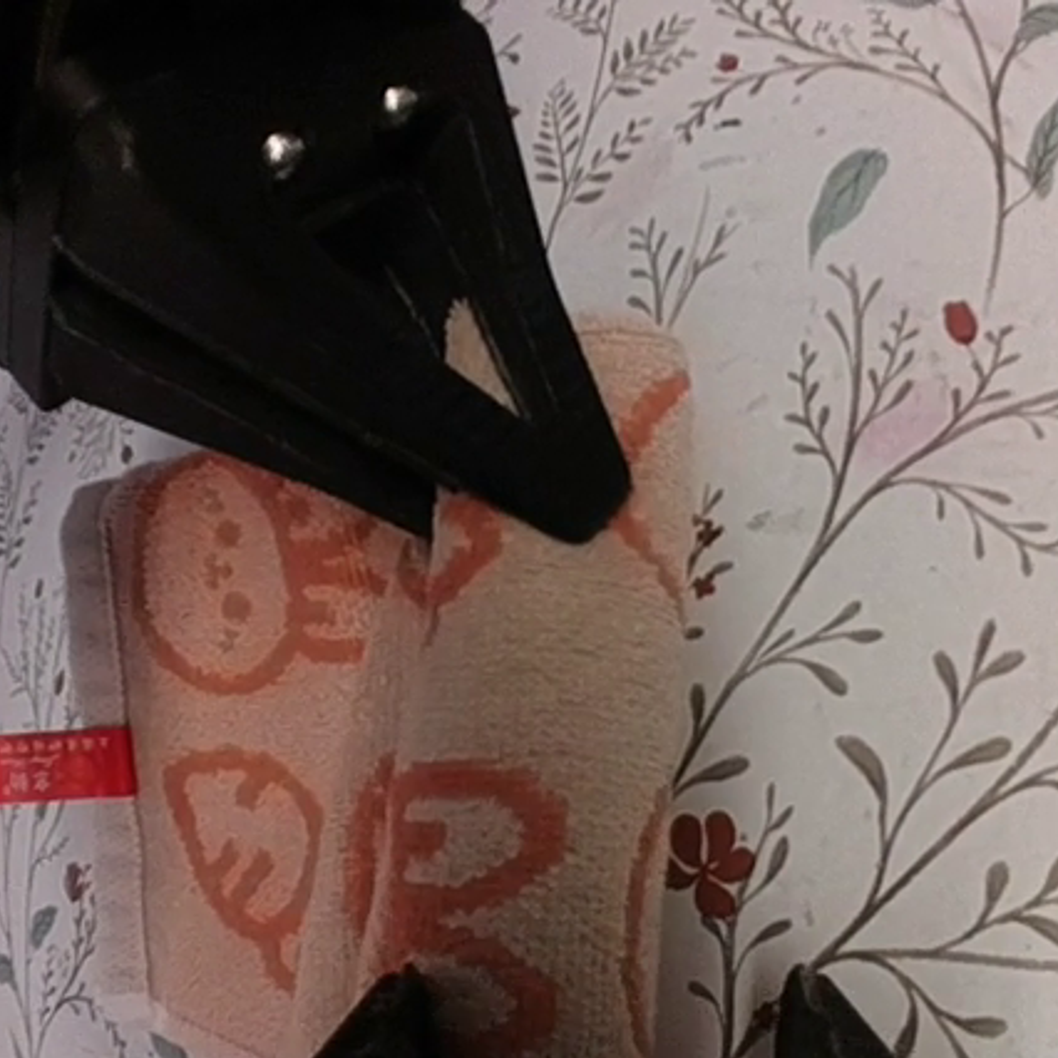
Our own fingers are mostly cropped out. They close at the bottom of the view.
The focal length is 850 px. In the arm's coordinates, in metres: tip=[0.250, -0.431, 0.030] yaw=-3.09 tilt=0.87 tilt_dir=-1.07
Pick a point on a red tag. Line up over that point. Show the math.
Red tag: at (26, 768)
Going straight down, the gripper lands at: (604, 1012)
Error right in the picture ≈ -0.142 m
Error up in the picture ≈ 0.030 m
Picture right, in the arm's axes = (cos(yaw), sin(yaw)) = (cos(-3.09), sin(-3.09)) = (-0.999, -0.052)
Picture up, in the arm's axes = (-sin(yaw), cos(yaw)) = (0.052, -0.999)
Move = error right · picture right + error up · picture up = -0.142 · (-0.999, -0.052) + 0.030 · (0.052, -0.999) = (0.143, -0.023) m
Target = tip + move = (0.250, -0.431) + (0.143, -0.023) = (0.393, -0.454) m
Length of the move = √(0.143² + (-0.023)²) = 0.145 m
Lined up to begin with (within 0.02 m)? 0.145 ≥ 0.02, so no
